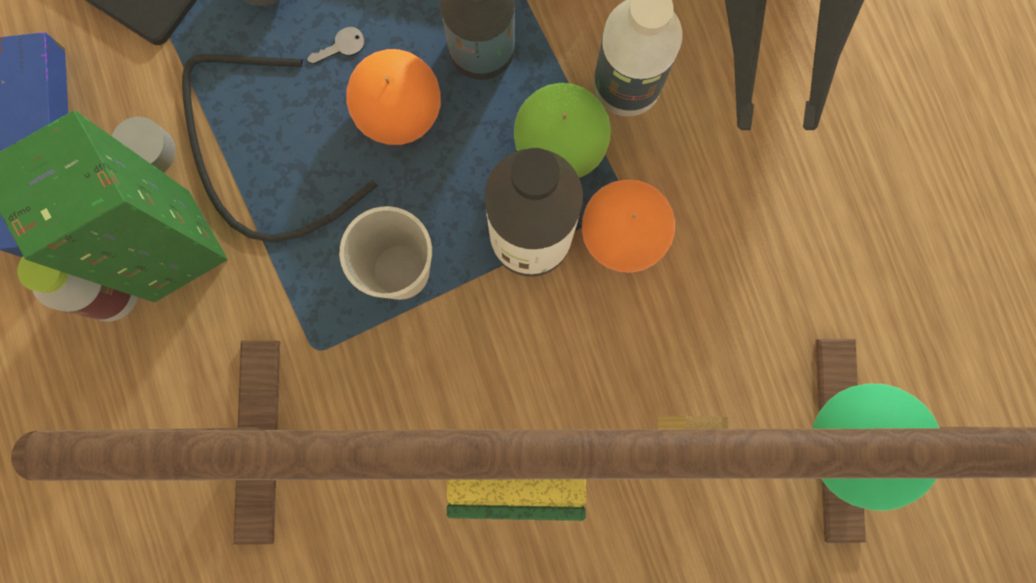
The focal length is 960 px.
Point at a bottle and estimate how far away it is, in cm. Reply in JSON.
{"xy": [532, 210], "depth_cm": 61.9}
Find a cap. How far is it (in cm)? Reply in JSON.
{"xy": [146, 141], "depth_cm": 78.0}
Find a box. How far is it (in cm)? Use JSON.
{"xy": [102, 211], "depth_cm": 58.5}
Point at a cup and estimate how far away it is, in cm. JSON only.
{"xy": [387, 253], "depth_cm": 79.1}
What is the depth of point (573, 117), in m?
0.74
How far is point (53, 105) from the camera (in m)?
0.79
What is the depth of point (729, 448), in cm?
40.6
